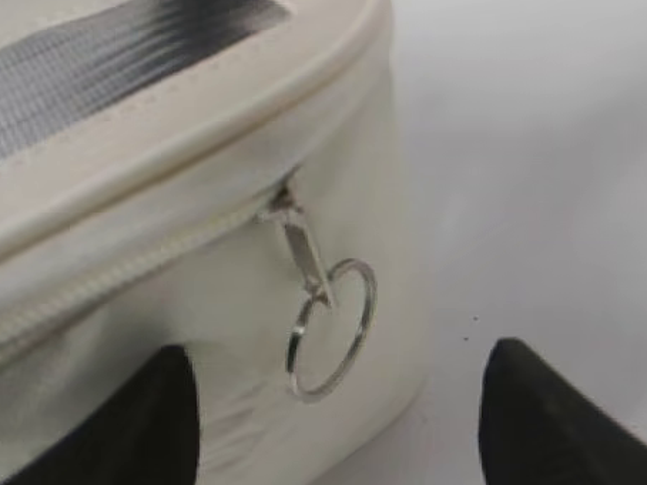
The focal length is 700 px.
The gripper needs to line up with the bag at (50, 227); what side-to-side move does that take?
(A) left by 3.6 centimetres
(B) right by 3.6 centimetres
A

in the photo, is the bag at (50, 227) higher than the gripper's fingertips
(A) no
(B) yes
B

